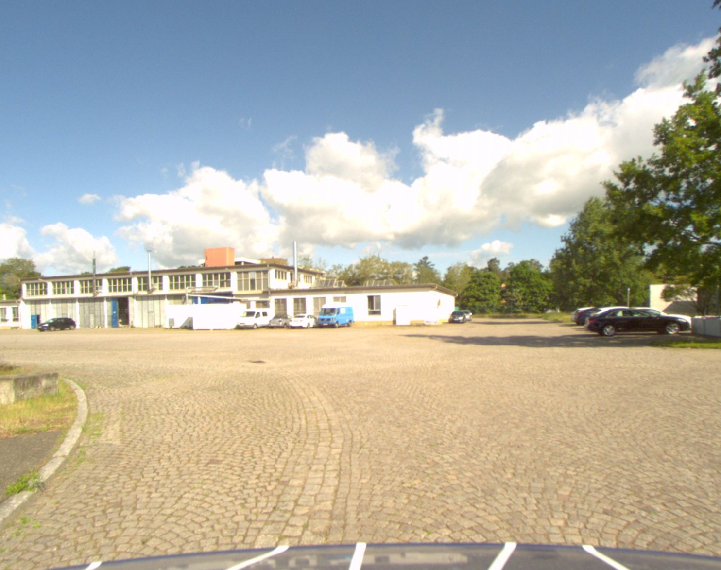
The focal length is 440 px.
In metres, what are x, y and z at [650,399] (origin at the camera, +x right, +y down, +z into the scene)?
(4.86, 1.94, 7.27)

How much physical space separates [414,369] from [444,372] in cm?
103

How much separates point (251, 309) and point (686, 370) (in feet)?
132

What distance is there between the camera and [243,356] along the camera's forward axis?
18072 mm

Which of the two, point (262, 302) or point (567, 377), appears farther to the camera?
point (262, 302)

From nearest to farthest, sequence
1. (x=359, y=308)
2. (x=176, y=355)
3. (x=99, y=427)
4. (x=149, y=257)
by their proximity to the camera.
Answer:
(x=99, y=427)
(x=176, y=355)
(x=359, y=308)
(x=149, y=257)

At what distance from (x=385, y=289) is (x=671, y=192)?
33.5 meters

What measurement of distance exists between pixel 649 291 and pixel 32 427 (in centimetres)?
6406

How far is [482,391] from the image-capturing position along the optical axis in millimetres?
8461

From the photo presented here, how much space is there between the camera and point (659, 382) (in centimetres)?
884

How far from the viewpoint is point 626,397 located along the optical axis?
7415 mm

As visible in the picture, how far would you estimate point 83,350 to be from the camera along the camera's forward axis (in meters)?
24.3

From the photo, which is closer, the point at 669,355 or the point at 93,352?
the point at 669,355

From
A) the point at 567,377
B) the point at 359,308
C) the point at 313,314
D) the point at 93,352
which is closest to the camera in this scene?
the point at 567,377

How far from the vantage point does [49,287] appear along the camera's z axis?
62.6 metres

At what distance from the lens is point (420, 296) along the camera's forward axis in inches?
1822

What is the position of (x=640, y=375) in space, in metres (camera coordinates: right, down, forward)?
(6.32, 2.07, 9.83)

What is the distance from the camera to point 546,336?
2471 cm

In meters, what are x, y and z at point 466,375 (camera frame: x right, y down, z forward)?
(2.56, 2.23, 10.59)

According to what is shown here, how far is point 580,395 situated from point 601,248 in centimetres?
3743

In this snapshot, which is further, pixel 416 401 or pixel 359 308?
pixel 359 308

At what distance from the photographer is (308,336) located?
28.6 meters

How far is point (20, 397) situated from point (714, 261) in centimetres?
1970
